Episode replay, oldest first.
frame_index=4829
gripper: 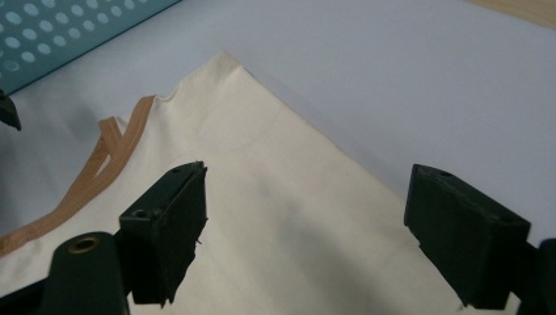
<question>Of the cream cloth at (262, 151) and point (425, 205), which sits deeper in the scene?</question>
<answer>cream cloth at (262, 151)</answer>
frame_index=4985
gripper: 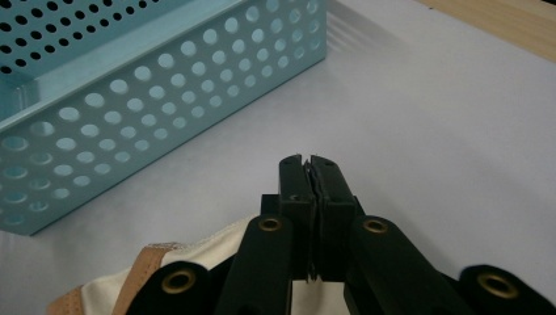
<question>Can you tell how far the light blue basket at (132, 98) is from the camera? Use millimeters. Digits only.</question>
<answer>169</answer>
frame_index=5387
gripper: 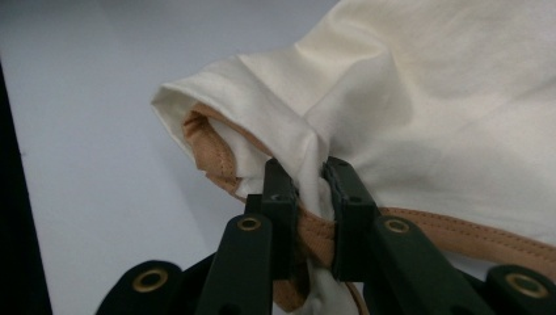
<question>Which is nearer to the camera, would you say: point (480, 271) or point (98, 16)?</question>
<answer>point (480, 271)</answer>
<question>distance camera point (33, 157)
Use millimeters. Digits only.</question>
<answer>152</answer>
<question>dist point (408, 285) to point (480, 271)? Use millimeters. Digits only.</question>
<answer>55</answer>
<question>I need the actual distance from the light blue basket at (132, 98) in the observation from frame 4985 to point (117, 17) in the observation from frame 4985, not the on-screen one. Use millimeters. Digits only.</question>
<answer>202</answer>
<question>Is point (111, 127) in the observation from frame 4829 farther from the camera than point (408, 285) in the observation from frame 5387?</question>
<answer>yes</answer>
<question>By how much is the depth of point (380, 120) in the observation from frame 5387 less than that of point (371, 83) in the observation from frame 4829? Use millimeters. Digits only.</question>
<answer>102</answer>
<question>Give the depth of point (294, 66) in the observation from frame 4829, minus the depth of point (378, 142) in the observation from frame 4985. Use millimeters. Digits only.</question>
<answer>50</answer>
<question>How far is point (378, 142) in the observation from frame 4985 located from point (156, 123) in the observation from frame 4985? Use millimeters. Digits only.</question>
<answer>150</answer>
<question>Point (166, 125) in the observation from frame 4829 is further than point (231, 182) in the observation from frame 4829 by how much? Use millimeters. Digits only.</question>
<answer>36</answer>
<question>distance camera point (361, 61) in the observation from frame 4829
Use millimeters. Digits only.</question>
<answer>234</answer>
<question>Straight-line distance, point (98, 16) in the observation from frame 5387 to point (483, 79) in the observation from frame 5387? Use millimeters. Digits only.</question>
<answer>232</answer>
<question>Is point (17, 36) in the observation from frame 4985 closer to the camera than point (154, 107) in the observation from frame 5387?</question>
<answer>no</answer>
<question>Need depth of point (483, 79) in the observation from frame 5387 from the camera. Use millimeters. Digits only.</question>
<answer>115</answer>
